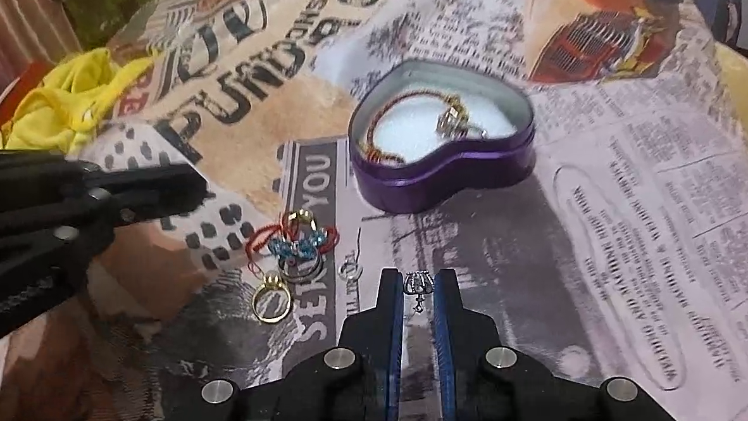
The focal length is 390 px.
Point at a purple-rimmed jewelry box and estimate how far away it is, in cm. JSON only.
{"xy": [417, 186], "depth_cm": 19.1}
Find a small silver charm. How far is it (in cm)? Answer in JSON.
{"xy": [417, 283], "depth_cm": 16.2}
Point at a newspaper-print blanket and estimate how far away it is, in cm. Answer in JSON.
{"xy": [646, 254], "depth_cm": 16.4}
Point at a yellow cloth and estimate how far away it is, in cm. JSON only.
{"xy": [87, 75], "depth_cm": 46.8}
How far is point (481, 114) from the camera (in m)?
0.22
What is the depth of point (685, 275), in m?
0.15
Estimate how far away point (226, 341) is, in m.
0.15
